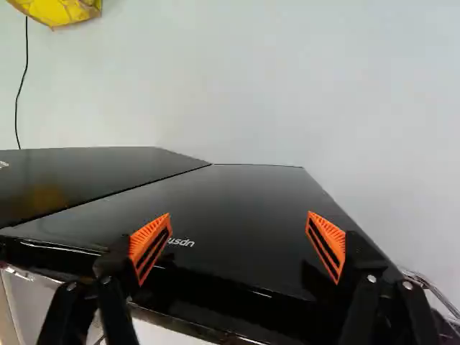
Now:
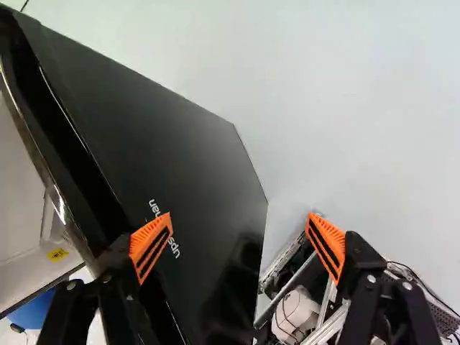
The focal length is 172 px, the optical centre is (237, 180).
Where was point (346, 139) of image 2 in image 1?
[326, 160]
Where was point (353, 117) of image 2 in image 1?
[327, 139]
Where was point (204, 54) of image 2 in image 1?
[180, 109]
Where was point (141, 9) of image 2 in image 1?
[119, 80]
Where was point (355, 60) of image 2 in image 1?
[316, 87]
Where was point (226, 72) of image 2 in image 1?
[202, 120]
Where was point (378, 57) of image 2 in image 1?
[338, 79]
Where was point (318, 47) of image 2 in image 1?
[279, 83]
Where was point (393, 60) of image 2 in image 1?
[354, 78]
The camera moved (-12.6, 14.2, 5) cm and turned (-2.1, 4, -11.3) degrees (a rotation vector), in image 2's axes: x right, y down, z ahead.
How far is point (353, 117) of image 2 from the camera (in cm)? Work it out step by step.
In image 1: (327, 139)
Lens distortion: small
With the camera's turn undone = (327, 139) rotated by (2.1, -4, 11.3) degrees = (320, 151)
Shift in y = 151 − 117 = 34 px
Pixels from centre = 151 − 180 = -29 px
Depth = (focal length × move down − pixels from centre × move ahead) ÷ shift = (172 × 14.2 − (-29) × 5) ÷ 34 = (2442.4 − (-145)) ÷ 34 = 2587.4 ÷ 34 = 76.1 cm
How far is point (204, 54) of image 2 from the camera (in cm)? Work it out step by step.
In image 1: (180, 109)
Lens distortion: small
With the camera's turn undone = (180, 109) rotated by (2.1, -4, 11.3) degrees = (182, 88)
Shift in y = 88 − 54 = 34 px
Pixels from centre = 88 − 180 = -92 px
Depth = (focal length × move down − pixels from centre × move ahead) ÷ shift = (172 × 14.2 − (-92) × 5) ÷ 34 = (2442.4 − (-460)) ÷ 34 = 2902.4 ÷ 34 = 85.4 cm
